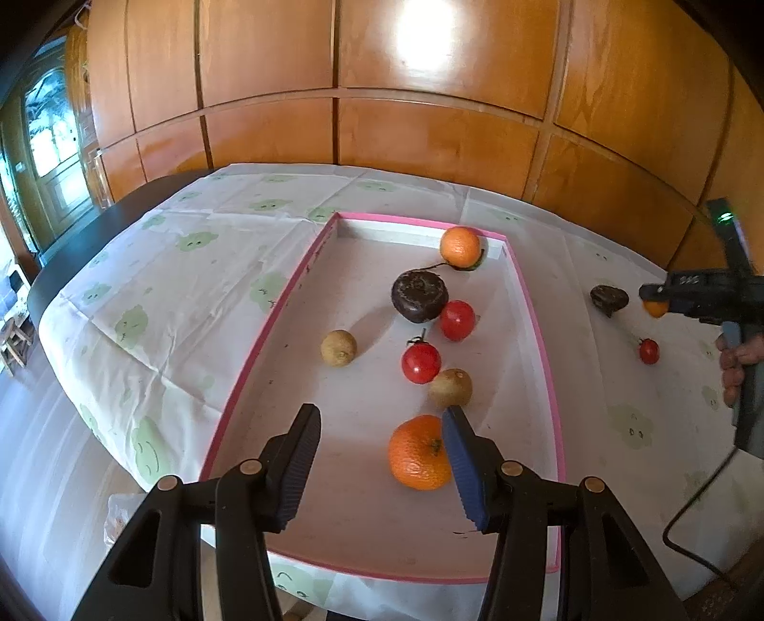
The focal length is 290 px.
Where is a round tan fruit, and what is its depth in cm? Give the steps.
Pixel: (338, 346)
Edge pixels: (338, 329), (338, 367)
Apparent size = 367 - 329 = 38 px
Physical size: about 2.4 cm
Distance = focal length * physical size / apparent size = 290 * 2.4 / 38 = 18.3 cm
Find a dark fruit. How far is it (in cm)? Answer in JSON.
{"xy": [420, 294], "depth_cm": 21.6}
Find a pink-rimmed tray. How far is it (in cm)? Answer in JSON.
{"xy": [359, 522], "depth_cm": 13.2}
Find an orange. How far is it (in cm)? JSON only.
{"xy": [418, 458], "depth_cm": 12.7}
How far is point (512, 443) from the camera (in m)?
0.164
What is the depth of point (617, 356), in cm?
22.4
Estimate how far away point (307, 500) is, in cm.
13.8
